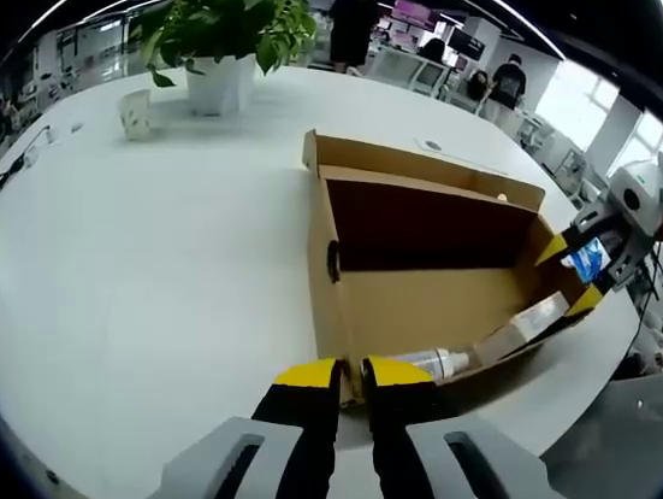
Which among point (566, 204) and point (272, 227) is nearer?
point (272, 227)

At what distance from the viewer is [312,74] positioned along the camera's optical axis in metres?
0.76

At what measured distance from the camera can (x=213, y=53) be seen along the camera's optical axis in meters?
0.29

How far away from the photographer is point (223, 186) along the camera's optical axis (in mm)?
295

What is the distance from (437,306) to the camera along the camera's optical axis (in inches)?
9.30

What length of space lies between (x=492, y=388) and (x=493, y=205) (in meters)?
0.19

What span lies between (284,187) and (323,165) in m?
0.06

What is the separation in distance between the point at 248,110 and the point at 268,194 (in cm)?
29.3

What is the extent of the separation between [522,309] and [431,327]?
0.15 meters

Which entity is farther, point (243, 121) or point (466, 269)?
point (243, 121)

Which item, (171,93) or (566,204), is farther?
(566,204)

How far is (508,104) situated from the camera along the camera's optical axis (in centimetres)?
242.8

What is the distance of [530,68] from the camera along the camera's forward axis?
327.0 centimetres

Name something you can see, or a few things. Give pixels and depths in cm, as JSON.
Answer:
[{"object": "white bench", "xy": [141, 260], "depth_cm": 20.7}]

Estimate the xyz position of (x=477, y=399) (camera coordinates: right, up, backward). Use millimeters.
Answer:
(133, -143, -180)

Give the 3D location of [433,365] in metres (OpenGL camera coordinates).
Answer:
(0.077, -0.090, -0.169)

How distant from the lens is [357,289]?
0.759 ft

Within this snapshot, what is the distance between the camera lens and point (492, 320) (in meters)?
0.24
